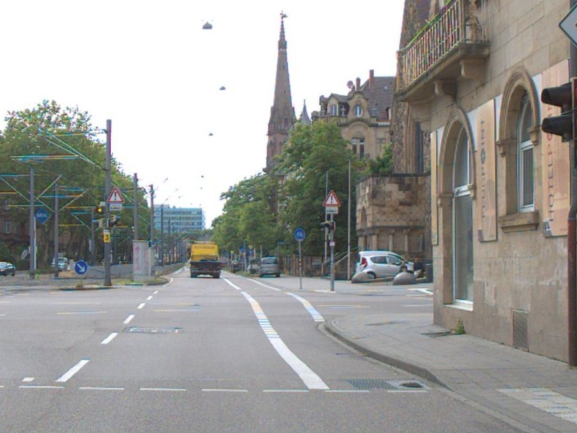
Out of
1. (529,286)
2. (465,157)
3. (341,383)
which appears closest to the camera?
(341,383)

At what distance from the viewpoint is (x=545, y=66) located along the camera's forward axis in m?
15.2

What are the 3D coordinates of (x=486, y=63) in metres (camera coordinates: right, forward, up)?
(3.33, 18.21, 2.46)

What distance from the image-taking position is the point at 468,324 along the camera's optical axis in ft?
63.7

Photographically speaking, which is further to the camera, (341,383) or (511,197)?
(511,197)

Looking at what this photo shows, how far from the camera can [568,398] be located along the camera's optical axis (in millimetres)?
11377

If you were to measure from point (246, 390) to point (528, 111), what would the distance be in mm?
7313

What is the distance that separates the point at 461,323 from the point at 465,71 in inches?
179

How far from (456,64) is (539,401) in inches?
344

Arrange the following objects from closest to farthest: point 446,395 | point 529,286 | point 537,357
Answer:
point 446,395
point 537,357
point 529,286

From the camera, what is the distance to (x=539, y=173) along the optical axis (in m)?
15.5

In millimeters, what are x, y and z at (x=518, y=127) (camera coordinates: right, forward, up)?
(3638, 17054, 1337)

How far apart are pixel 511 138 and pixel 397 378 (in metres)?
5.17

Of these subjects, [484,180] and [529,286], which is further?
[484,180]

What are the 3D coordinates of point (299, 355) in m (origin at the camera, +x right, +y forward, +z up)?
(0.18, 17.14, -2.15)

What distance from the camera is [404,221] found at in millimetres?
72866

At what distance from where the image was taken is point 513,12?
1666 cm

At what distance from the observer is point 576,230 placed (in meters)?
13.8

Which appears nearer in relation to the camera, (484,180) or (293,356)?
(293,356)

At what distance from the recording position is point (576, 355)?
13725mm

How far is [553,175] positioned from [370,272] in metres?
50.0

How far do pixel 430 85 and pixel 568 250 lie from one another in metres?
7.39

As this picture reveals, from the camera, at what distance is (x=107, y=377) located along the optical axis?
13133 millimetres
